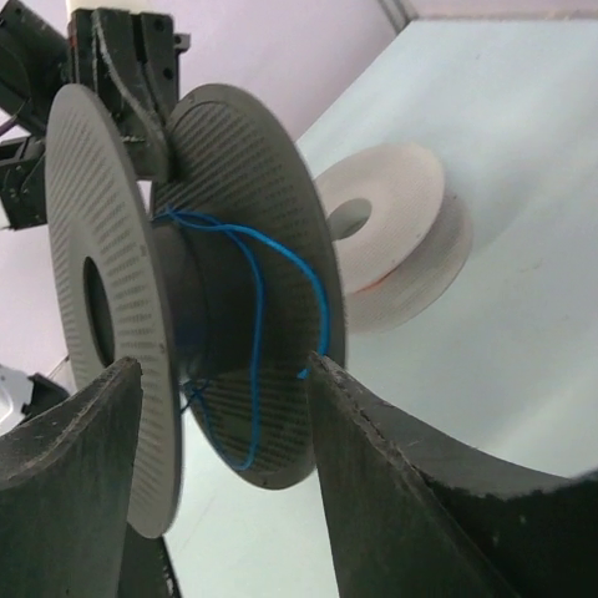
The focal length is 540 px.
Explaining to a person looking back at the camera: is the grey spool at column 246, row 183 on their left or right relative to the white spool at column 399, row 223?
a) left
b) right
b
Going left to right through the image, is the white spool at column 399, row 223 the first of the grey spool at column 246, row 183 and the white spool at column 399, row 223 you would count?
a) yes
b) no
b
